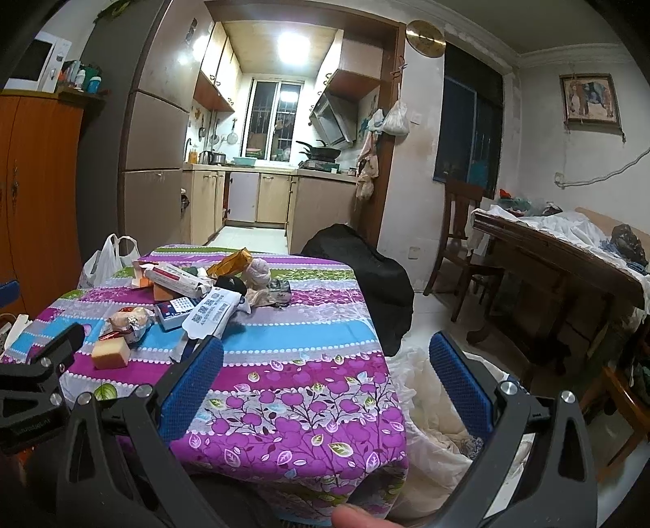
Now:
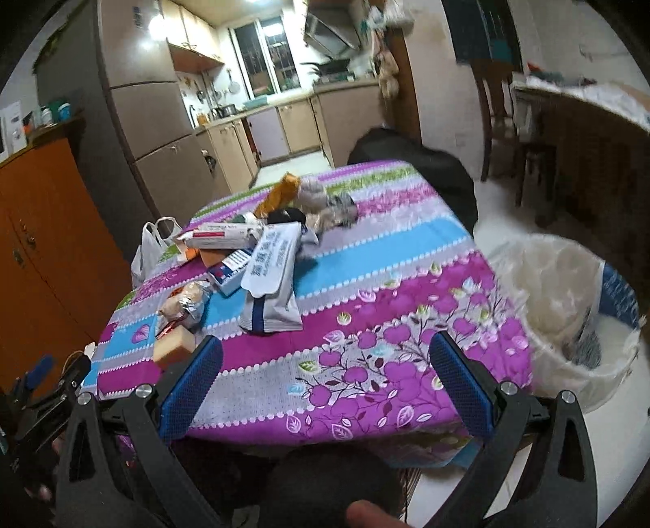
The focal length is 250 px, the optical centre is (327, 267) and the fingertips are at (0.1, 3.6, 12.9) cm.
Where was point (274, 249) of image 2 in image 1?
[214, 307]
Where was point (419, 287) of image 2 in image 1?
[320, 369]
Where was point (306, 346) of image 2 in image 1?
[219, 388]
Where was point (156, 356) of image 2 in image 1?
[94, 354]
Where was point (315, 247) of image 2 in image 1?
[247, 316]
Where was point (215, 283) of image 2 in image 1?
[159, 316]
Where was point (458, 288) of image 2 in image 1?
[353, 377]
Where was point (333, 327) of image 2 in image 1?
[244, 381]
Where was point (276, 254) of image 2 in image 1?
[215, 312]
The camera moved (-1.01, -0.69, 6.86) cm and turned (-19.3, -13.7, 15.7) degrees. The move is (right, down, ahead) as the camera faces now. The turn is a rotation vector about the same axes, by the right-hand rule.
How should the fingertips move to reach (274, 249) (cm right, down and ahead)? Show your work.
Match in image 1: (214, 307)
Lens distortion: small
Corrected for the turn = (214, 307) rotated by (19.3, 13.7, -15.7) degrees = (283, 242)
Parallax in x = 283 − 274 = 9 px, too small to triangulate
Depth ≈ 26.0 cm
Right of the camera ≈ -5.7 cm
Down from the camera ≈ -1.9 cm
From the fingertips = (right, down, depth) − fingertips = (-5.7, -1.9, 26.0) − (0.1, 3.6, 12.9) = (-5.8, -5.5, 13.1) cm
Would the fingertips close on that exact spot? no
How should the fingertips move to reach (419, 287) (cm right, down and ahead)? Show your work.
Match in image 1: (320, 369)
Lens distortion: too large to triangulate
Depth ≈ 25.3 cm
Right of the camera ≈ 9.8 cm
Down from the camera ≈ 2.1 cm
From the fingertips = (right, down, depth) − fingertips = (9.8, 2.1, 25.3) − (0.1, 3.6, 12.9) = (9.7, -1.5, 12.4) cm
Would the fingertips close on that exact spot? no
